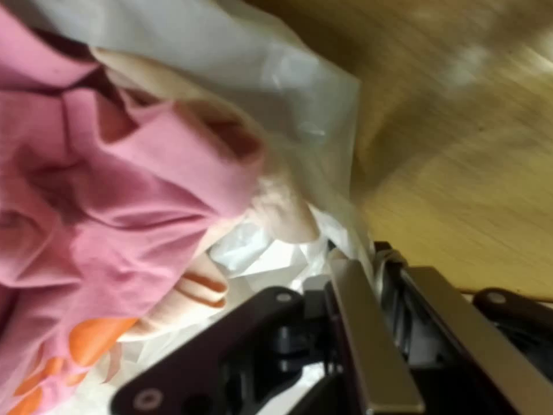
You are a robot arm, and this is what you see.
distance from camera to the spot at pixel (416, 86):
0.13 m
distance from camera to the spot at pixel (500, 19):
0.11 m
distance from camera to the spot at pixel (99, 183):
0.12 m
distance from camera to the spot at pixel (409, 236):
0.21 m
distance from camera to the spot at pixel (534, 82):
0.12 m
